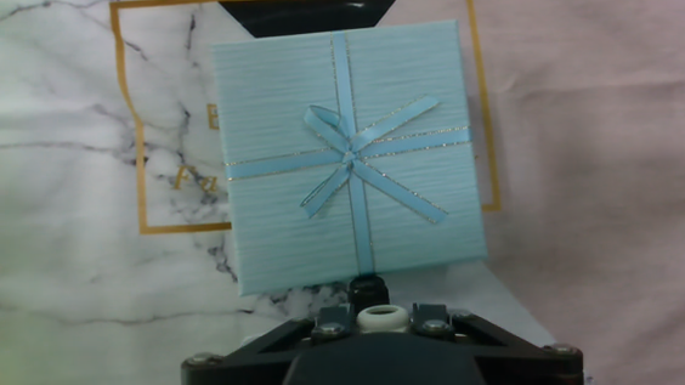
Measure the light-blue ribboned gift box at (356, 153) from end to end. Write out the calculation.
True size ≈ 14.9 cm
Endpoints: (227, 170), (470, 139)
Size in the image = √((470 - 227)² + (170 - 139)²) = 245 px
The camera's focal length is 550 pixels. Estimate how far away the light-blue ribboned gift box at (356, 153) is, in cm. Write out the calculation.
Distance from the camera = focal length · true size / size in the image = 550 · 14.9 / 245 = 33.4 cm
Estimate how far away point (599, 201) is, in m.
0.423
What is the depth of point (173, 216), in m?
0.387
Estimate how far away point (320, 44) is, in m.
0.335
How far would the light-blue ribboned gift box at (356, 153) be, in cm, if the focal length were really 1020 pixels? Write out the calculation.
Distance from the camera = focal length · true size / size in the image = 1020 · 14.9 / 245 = 62.0 cm
